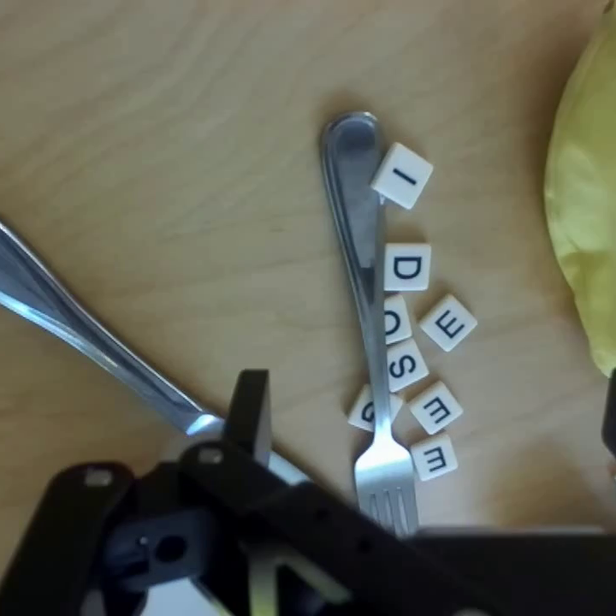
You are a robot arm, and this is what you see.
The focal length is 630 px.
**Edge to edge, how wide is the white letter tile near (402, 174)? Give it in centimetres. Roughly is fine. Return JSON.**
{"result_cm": 2}

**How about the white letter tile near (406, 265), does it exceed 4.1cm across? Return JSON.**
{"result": false}

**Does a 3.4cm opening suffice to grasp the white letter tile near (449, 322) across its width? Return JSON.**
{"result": true}

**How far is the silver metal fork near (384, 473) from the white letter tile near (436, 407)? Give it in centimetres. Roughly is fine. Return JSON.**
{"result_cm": 4}

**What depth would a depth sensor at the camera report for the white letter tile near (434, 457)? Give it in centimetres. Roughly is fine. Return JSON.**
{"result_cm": 28}

